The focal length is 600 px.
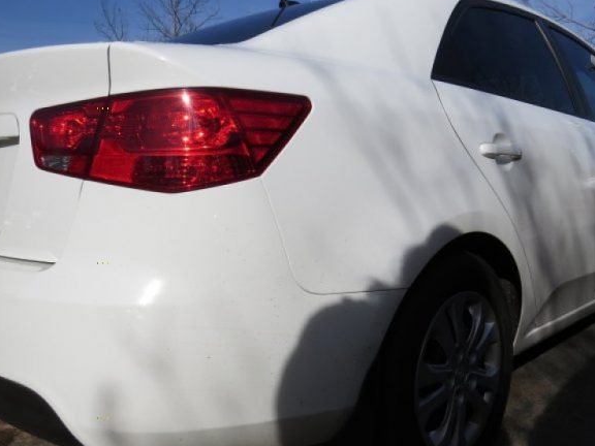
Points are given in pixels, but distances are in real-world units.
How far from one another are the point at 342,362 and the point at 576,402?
157cm

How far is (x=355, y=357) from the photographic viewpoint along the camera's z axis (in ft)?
4.96

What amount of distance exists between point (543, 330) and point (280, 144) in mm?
1501

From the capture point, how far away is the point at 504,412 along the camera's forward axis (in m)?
2.27

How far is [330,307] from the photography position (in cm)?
144

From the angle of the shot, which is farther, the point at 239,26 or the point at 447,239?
the point at 239,26

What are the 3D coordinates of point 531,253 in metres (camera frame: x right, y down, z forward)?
(0.81, 0.11, 2.09)

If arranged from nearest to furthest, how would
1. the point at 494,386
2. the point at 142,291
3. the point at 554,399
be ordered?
the point at 142,291 < the point at 494,386 < the point at 554,399

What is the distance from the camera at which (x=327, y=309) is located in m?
1.43

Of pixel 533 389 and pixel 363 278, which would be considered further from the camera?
pixel 533 389

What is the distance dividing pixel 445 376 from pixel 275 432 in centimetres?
62

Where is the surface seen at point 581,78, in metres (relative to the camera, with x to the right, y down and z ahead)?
(1.35, -0.68, 2.84)

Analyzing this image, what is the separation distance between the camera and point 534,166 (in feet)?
6.93

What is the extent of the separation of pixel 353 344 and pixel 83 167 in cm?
77

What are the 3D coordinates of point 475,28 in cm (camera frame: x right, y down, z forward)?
(67, -73, 225)

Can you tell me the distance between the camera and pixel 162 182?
4.37 feet

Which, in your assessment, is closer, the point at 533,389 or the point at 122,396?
the point at 122,396

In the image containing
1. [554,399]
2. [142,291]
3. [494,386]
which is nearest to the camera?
[142,291]

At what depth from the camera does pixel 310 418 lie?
147cm

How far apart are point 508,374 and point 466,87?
98 cm

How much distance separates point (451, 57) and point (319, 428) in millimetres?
1277

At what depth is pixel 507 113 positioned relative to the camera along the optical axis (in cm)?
208

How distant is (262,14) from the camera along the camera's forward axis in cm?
233
